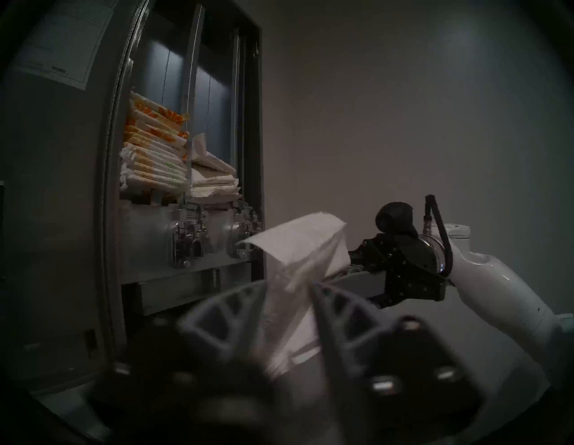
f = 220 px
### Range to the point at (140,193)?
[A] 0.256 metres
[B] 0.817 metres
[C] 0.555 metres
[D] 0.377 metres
[A]

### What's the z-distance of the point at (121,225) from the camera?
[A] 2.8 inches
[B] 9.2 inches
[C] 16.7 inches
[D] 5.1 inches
[B]

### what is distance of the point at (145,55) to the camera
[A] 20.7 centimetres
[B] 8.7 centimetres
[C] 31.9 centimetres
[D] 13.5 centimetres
[C]

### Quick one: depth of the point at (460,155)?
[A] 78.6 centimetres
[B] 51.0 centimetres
[B]

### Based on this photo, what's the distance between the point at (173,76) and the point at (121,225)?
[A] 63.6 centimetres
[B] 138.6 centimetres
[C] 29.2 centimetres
[C]

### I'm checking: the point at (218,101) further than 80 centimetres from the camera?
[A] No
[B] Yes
[A]

